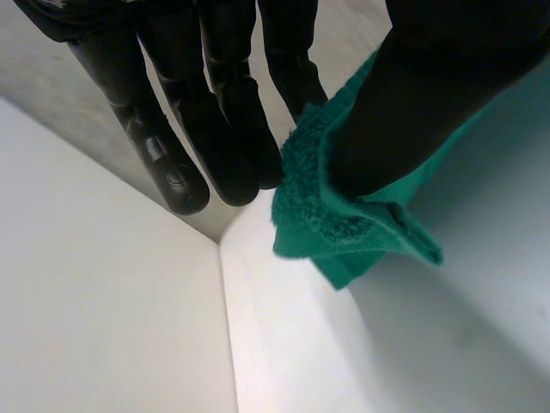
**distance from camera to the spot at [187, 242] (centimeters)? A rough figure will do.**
69 cm

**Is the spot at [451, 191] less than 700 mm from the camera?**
Yes

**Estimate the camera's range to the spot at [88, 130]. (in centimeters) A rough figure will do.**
67 cm

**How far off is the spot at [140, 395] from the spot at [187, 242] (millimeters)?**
380 mm

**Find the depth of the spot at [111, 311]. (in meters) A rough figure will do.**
0.40 m

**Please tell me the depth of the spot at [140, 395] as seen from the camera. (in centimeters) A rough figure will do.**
34 cm

